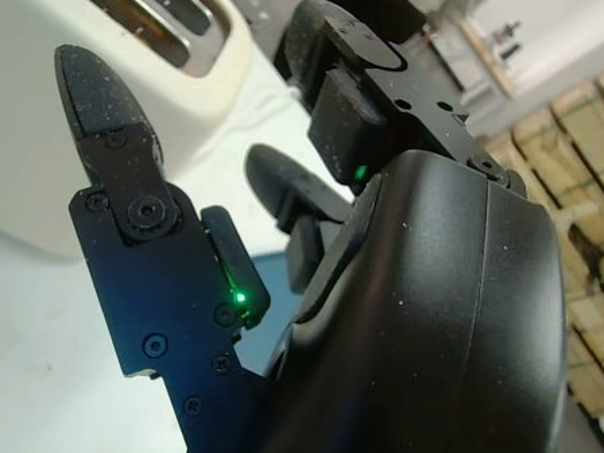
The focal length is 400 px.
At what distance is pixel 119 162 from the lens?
3.11 inches

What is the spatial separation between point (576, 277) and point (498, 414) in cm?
364.5

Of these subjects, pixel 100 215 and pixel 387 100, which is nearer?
pixel 100 215

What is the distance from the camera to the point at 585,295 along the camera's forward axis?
312.6cm

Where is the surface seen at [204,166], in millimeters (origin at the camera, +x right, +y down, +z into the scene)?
(-103, -63, 422)

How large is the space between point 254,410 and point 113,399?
8.76 inches

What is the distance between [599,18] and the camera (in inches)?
115.53

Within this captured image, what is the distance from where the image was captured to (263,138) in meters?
0.52

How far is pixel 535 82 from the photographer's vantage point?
10.138ft

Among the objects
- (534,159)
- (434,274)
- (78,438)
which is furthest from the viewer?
(534,159)

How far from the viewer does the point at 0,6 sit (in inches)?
5.59

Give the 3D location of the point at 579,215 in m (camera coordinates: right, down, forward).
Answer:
(1.903, -0.075, 2.909)

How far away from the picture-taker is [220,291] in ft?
0.24

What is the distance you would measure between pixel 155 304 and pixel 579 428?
13.406 feet

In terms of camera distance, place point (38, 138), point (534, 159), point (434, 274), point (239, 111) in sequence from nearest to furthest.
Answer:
point (434, 274)
point (38, 138)
point (239, 111)
point (534, 159)

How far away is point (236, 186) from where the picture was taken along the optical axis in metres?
0.44

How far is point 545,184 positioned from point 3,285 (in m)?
3.29

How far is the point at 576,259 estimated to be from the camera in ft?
9.95

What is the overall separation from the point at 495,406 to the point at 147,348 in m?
0.05

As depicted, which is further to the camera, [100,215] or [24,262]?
[24,262]

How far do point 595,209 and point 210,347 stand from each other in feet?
11.28

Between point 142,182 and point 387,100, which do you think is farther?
point 387,100

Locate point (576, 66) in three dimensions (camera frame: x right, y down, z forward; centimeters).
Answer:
(187.6, -109.2, 292.8)
